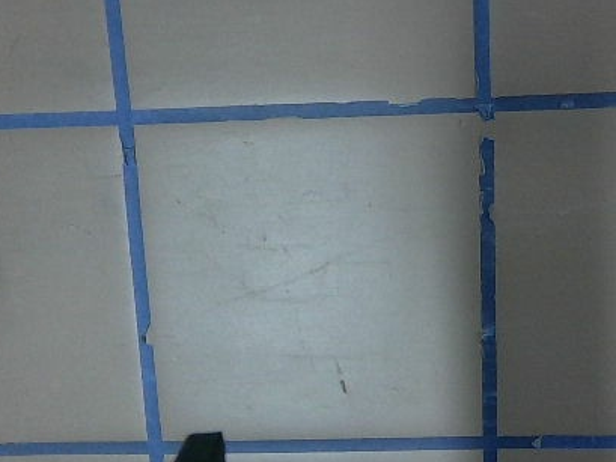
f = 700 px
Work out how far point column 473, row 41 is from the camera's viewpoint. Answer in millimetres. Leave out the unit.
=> 427
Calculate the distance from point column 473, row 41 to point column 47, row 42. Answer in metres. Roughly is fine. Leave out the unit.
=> 0.28
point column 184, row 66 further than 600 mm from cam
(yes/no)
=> No
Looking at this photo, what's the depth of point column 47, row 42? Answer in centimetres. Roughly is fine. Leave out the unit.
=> 46
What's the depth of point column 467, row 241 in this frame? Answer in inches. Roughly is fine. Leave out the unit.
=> 18
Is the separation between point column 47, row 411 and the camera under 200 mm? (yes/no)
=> No
